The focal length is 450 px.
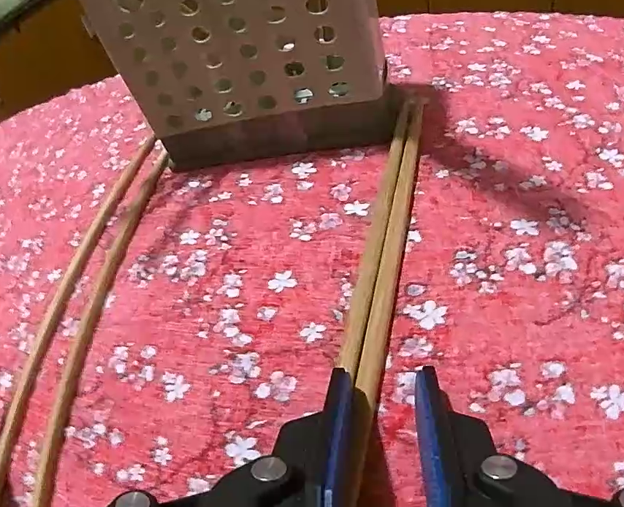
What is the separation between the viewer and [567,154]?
17.2cm

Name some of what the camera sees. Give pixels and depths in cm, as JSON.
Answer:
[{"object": "holder", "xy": [238, 13], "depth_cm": 16.8}]

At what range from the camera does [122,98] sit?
0.35m

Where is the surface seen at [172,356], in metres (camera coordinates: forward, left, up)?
(0.161, 0.054, -0.038)

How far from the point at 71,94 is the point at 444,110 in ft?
1.33

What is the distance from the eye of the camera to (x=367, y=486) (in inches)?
4.44

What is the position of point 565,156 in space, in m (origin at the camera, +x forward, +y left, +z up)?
(0.172, -0.109, 0.044)

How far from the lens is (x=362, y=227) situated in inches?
6.91

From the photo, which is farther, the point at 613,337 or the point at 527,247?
the point at 527,247

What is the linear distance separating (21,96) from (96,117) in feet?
5.03

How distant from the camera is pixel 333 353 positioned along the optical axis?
14.4 centimetres

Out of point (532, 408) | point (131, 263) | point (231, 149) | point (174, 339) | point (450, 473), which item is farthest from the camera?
point (231, 149)

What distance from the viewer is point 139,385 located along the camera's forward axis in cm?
15.7

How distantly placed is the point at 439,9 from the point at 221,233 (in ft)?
4.12

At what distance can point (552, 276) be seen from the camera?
0.448ft

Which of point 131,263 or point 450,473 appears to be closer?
point 450,473

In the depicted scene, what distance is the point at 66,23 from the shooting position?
132.2cm

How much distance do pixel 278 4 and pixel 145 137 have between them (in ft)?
0.53
